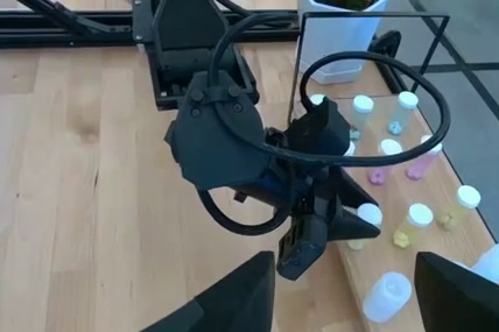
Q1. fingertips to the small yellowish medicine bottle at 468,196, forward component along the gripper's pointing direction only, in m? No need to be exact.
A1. 0.31 m

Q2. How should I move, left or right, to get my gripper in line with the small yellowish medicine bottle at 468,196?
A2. right

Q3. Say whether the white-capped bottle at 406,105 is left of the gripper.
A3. no

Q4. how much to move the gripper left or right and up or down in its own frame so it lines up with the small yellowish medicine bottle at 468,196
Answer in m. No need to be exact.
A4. right by 0.17 m and down by 0.09 m

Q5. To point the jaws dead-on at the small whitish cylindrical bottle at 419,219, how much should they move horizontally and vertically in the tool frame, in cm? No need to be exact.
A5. right by 11 cm and down by 10 cm

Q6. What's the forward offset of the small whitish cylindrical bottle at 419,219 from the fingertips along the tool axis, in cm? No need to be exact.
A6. 27 cm

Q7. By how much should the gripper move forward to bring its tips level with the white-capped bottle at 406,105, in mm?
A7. 427 mm

